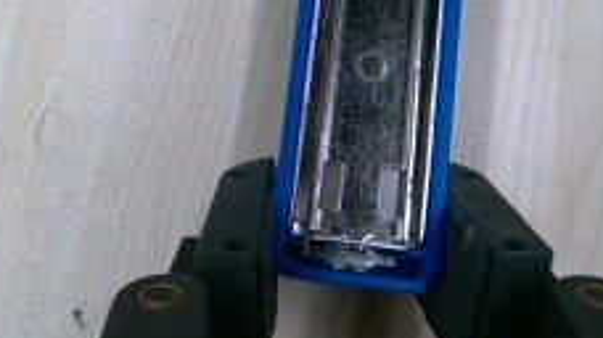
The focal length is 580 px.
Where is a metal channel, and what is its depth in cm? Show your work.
Position in the image: (368, 93)
Endpoints: (309, 73), (436, 84)
Size in the image = √((436 - 309)² + (84 - 73)²) = 127 px
Physical size ≈ 2.0 cm
Distance from the camera = focal length × physical size / size in the image = 580 × 2.0 / 127 = 9.1 cm
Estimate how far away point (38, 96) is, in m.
0.123
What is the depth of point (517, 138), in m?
0.121
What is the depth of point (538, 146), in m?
0.121
